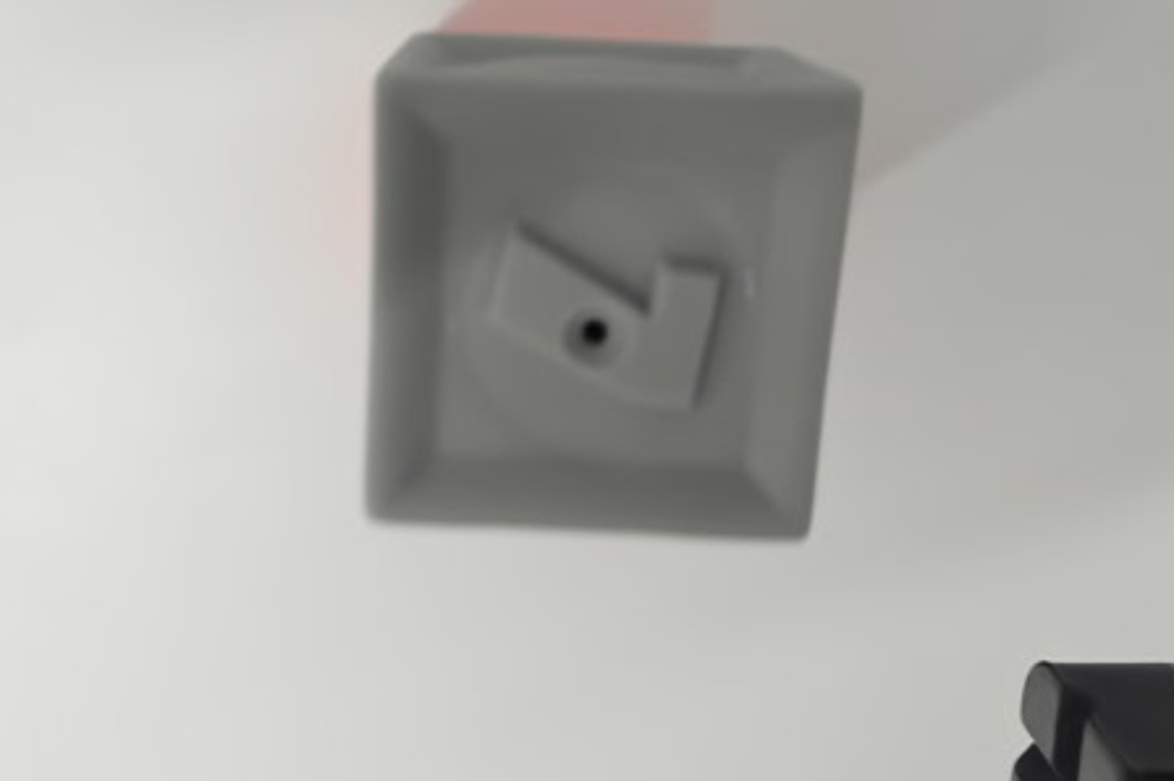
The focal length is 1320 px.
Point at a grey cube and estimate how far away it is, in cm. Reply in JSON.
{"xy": [611, 218], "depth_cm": 15.3}
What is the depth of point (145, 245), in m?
0.261
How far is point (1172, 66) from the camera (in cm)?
24.9
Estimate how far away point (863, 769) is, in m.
0.293
